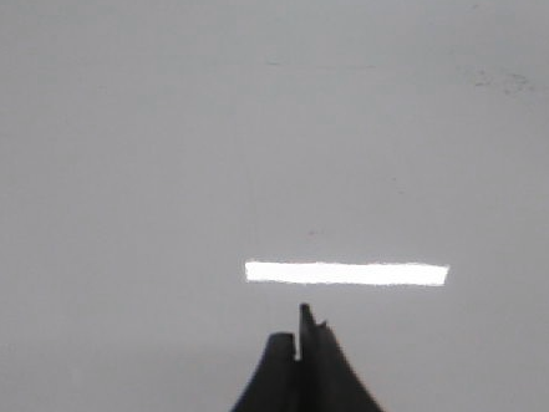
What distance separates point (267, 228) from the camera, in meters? 0.340
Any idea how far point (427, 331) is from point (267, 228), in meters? 0.104
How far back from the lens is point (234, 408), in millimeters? 86
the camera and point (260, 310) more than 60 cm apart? No.
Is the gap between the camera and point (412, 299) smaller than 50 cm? Yes.
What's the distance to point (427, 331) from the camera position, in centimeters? 32.6
